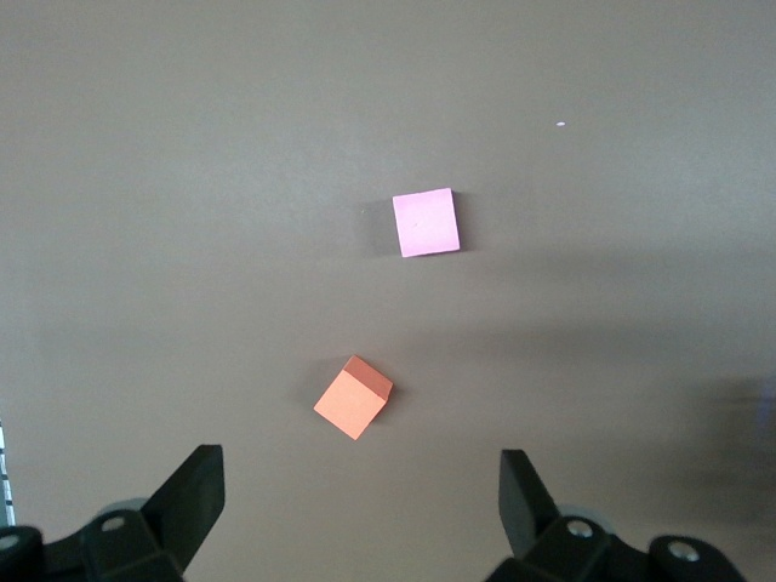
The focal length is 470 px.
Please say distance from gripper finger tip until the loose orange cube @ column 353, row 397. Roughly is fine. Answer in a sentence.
From the end effector fingertips to the loose orange cube @ column 353, row 397 it is 357 mm.
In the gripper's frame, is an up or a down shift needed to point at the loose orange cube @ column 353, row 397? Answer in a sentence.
To aim directly at the loose orange cube @ column 353, row 397, the end effector must shift, in its own frame, down.
